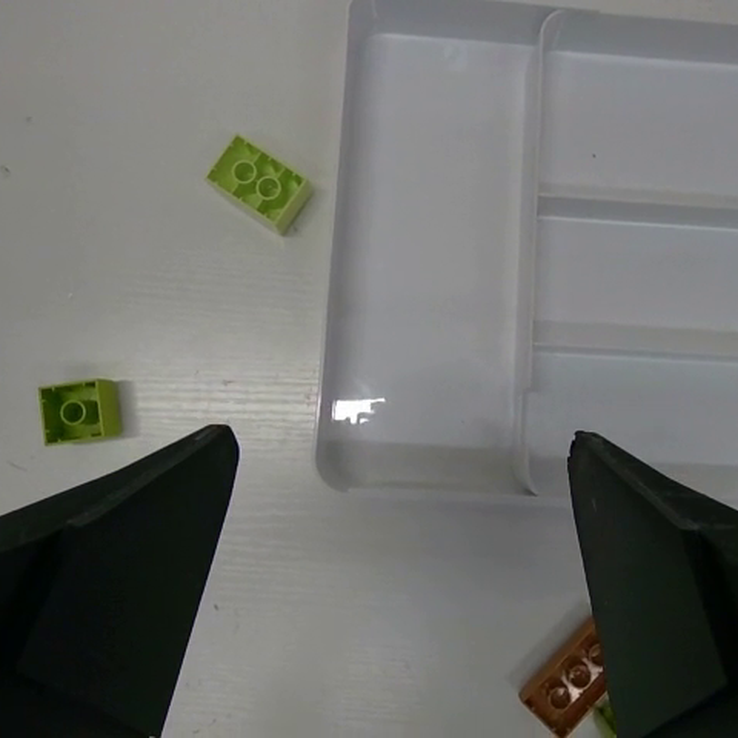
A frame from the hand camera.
1. How far must I push the gripper forward so the fingertips line up with the lime green brick at pixel x=79, y=411? Answer in inches. Number only.
4.3
2. Would lining up on the long lime green lego at pixel x=254, y=177 mean heading right? True or false?
False
3. how far left-right is the tray at pixel x=626, y=229 relative to the hand
Answer in inches. Number only. Positive means right.
4.9
4. Is the lime green brick at pixel x=79, y=411 positioned to the left or right of the gripper in this frame?
left
5. how far in front of the tool tip is the tray at pixel x=626, y=229, along the approach
Answer in inches. Number only.
8.2
6. The long lime green lego at pixel x=254, y=177 — how far ahead of the fingertips along the approach axis? Answer in inches. Number only.
8.2
